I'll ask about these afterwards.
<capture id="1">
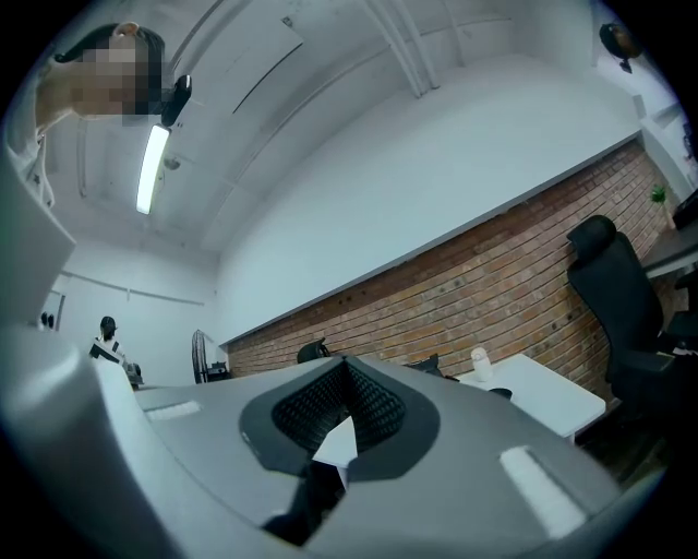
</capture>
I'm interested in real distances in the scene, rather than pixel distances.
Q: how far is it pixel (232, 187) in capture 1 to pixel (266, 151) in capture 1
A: 664 mm
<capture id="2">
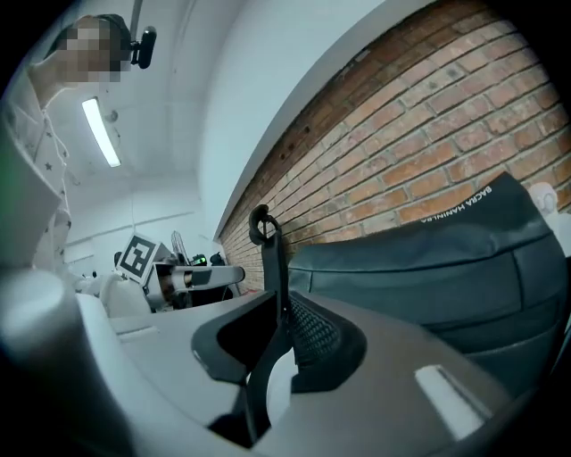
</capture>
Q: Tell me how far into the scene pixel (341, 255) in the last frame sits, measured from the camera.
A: 150 mm
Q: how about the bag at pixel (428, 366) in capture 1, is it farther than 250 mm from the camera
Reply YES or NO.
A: YES
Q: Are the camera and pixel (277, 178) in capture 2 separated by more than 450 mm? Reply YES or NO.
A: YES
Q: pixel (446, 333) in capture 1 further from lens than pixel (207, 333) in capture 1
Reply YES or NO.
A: NO
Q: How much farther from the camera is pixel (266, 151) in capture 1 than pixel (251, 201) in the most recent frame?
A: 435 mm
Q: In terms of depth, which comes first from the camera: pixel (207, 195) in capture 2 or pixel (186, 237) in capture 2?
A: pixel (207, 195) in capture 2
